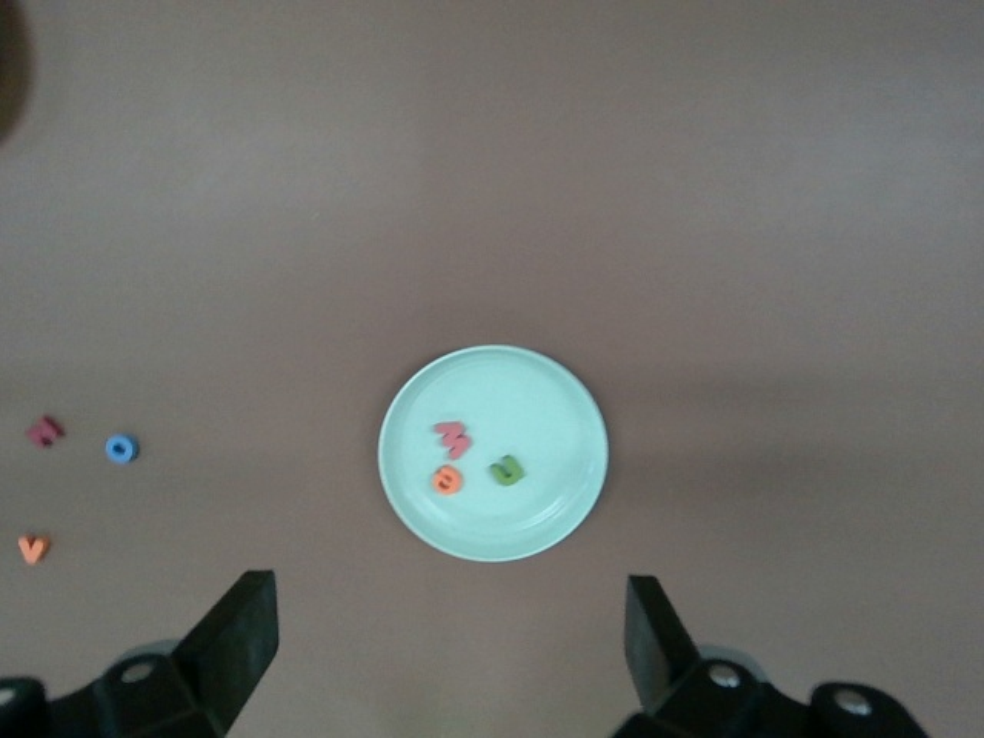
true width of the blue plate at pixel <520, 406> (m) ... 0.199
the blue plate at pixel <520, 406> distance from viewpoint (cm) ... 52.9
